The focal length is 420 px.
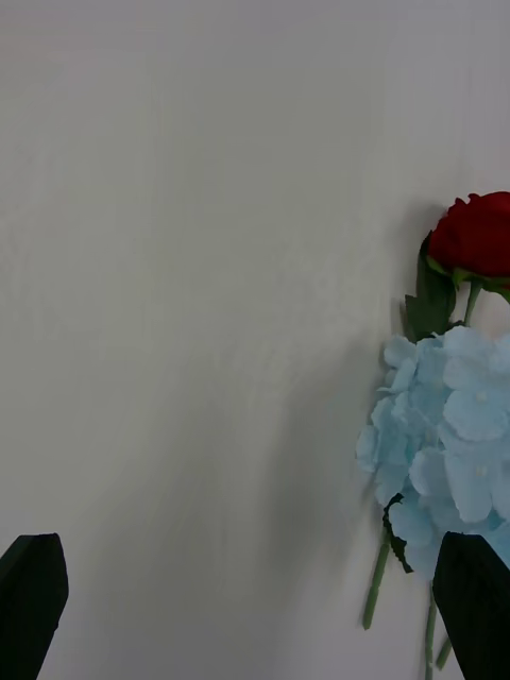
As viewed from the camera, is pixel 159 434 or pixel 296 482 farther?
pixel 296 482

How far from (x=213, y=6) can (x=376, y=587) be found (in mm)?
414

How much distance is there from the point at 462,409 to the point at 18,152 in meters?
0.279

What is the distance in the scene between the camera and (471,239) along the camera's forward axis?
30.4 centimetres

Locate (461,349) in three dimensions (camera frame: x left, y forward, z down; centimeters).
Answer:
(-13.3, 26.4, 0.5)

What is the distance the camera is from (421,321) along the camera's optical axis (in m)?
0.321

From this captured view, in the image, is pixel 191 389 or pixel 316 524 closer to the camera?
pixel 191 389

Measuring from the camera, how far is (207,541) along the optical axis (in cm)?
25.1

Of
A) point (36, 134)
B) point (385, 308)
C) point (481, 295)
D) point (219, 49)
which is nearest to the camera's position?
point (36, 134)

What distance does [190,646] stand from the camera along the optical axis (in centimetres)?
24.6

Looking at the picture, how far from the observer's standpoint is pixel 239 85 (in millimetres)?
258

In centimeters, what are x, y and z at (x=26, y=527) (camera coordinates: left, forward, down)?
(11.2, 20.3, 9.2)

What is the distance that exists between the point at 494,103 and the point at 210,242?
0.329 meters

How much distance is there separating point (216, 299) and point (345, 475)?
0.160 m

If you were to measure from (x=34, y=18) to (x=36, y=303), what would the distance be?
0.141 meters

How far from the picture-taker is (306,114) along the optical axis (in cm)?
28.3

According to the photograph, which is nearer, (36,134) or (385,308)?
(36,134)

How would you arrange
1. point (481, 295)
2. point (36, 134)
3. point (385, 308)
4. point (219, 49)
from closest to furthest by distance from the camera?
1. point (36, 134)
2. point (219, 49)
3. point (385, 308)
4. point (481, 295)

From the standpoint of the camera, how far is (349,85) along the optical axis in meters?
0.301

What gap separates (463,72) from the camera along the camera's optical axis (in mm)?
364

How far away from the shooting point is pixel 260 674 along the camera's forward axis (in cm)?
26.9

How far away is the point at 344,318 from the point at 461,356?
80 millimetres

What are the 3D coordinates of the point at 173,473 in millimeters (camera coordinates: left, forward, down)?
(46, 240, 77)
